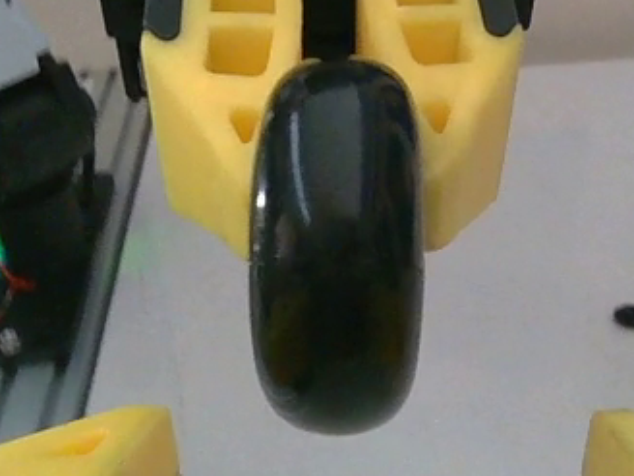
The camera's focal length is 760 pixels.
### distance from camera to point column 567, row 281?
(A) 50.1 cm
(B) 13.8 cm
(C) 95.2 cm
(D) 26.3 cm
A

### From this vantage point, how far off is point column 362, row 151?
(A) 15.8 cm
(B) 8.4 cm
B

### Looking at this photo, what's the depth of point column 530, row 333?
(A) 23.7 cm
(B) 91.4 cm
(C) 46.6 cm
C

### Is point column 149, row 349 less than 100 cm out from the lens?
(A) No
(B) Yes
B

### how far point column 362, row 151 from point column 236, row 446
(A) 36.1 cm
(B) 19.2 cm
A

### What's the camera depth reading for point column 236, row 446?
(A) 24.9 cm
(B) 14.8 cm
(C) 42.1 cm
C

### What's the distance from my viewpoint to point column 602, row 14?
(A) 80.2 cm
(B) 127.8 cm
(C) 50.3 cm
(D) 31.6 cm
A

